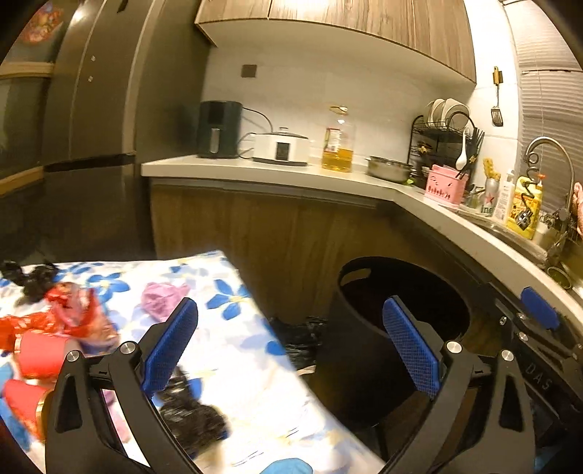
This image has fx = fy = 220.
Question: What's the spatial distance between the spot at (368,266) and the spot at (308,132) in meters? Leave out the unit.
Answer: 1.039

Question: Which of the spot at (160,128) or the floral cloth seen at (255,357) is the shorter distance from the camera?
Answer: floral cloth seen at (255,357)

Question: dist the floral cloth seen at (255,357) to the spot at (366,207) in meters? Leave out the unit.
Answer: 0.694

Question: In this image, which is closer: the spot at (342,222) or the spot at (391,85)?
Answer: spot at (342,222)

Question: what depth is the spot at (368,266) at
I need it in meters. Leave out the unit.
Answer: 0.393

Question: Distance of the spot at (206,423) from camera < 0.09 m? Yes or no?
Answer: No.

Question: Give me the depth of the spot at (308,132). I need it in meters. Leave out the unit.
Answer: 1.192

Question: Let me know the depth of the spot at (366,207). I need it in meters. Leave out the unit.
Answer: 0.806

